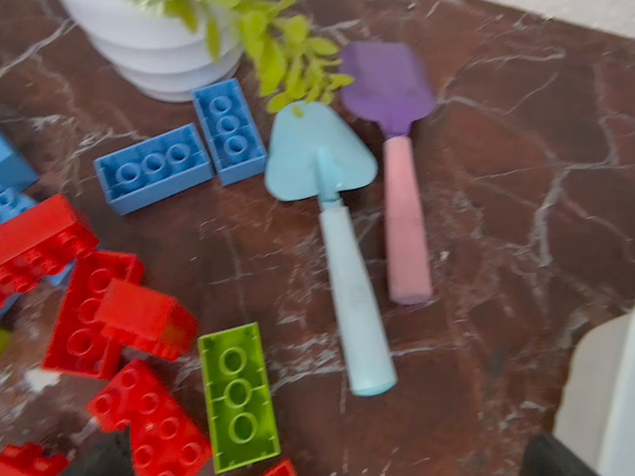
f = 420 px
### Seen from the reverse side of a transparent slide of this photo, which side of the green brick @ (244, 435) is the purple shovel @ (392, 98) on: right or left?
left

### Which has fewer pixel columns between it and the image's left edge: the green brick @ (244, 435) or the purple shovel @ (392, 98)?
the green brick

### If you spun the picture half a turn, which of the green brick @ (244, 435) or the purple shovel @ (392, 98) would sit lower in the frame?
the purple shovel

